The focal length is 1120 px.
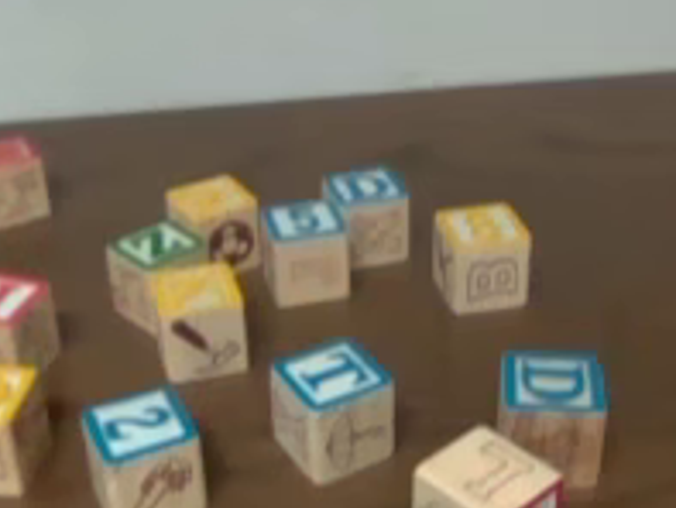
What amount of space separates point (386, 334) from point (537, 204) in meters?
0.122

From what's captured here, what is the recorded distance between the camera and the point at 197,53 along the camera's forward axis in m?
0.604

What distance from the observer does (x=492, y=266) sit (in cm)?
42.8

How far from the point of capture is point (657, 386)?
1.296ft

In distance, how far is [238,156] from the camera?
560 mm

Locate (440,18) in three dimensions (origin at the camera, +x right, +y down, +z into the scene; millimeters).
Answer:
(55, -128, 612)

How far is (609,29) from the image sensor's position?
2.061 ft

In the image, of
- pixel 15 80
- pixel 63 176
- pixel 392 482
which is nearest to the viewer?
pixel 392 482

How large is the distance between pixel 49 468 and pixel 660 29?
0.431 meters

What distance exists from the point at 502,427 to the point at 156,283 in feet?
0.438

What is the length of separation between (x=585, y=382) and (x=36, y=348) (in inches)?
7.53

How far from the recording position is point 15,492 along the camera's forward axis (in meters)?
0.349

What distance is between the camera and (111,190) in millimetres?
534

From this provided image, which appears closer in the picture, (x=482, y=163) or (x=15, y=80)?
(x=482, y=163)

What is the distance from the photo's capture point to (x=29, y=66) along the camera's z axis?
1.953 feet

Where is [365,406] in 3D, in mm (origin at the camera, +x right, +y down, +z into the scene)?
(8, 47, 347)

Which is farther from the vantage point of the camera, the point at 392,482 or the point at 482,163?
the point at 482,163

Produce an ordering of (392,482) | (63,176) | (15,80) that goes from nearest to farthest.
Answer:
(392,482) < (63,176) < (15,80)

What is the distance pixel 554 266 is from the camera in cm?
46.5

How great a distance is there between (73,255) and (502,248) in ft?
0.606

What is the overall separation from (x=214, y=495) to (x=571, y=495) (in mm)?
111

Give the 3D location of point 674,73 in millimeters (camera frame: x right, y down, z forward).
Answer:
(186, -100, 636)
